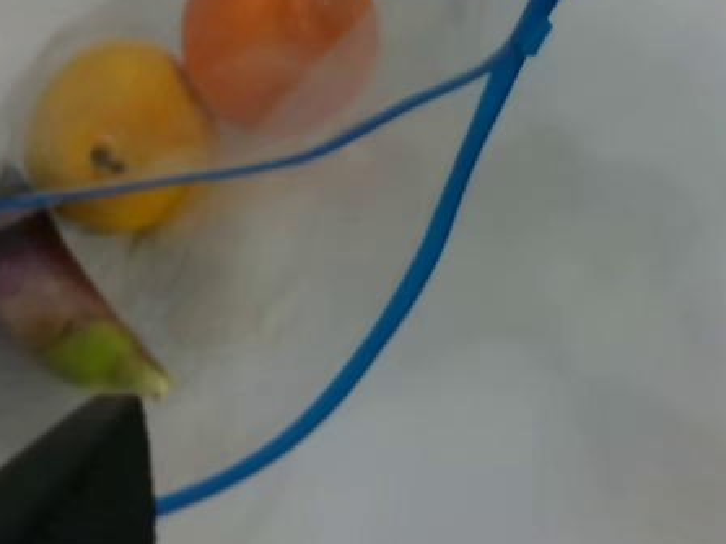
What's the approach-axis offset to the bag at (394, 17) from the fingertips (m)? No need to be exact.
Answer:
Something like 0.36 meters.
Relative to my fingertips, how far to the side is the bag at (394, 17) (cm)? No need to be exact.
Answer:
Just about 2 centimeters left.
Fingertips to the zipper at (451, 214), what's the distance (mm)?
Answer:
The zipper at (451, 214) is 284 millimeters away.
